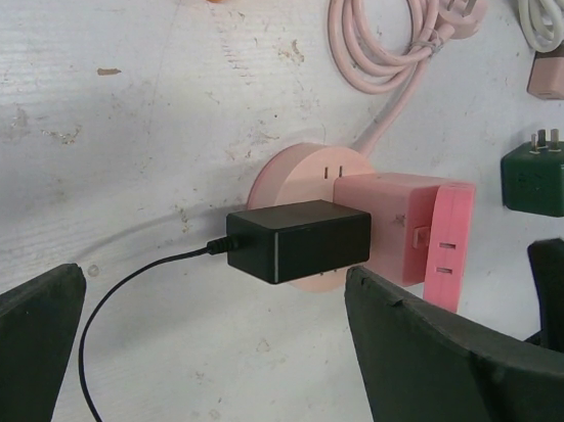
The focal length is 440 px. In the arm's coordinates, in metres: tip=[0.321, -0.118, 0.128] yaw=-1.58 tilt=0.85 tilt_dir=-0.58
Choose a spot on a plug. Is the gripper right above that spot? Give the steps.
Plug: at (464, 5)
Where the gripper would land: (110, 215)
Gap right in the picture ≈ 0.268 m
Gap up in the picture ≈ 0.142 m
Picture right, in the arm's axes = (cos(yaw), sin(yaw)) = (cos(-1.58), sin(-1.58)) = (-0.009, -1.000)
Picture up, in the arm's axes = (-sin(yaw), cos(yaw)) = (1.000, -0.009)
Move = gap right × picture right + gap up × picture up = 0.268 × (-0.009, -1.000) + 0.142 × (1.000, -0.009) = (0.140, -0.269) m
Target = tip + move = (0.321, -0.118) + (0.140, -0.269) = (0.461, -0.387) m
Distance to move = √(0.140² + (-0.269)²) = 0.303 m
Lined up (within 0.02 m)? 0.303 ≥ 0.02, so no
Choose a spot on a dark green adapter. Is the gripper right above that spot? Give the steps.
Dark green adapter: at (548, 166)
Where the gripper would land: (110, 215)
Gap right in the picture ≈ 0.393 m
Gap up in the picture ≈ 0.019 m
Picture right, in the arm's axes = (cos(yaw), sin(yaw)) = (cos(-1.58), sin(-1.58)) = (-0.009, -1.000)
Picture up, in the arm's axes = (-sin(yaw), cos(yaw)) = (1.000, -0.009)
Move = gap right × picture right + gap up × picture up = 0.393 × (-0.009, -1.000) + 0.019 × (1.000, -0.009) = (0.015, -0.393) m
Target = tip + move = (0.321, -0.118) + (0.015, -0.393) = (0.336, -0.511) m
Distance to move = √(0.015² + (-0.393)²) = 0.393 m
Lined up (within 0.02 m)? 0.393 ≥ 0.02, so no
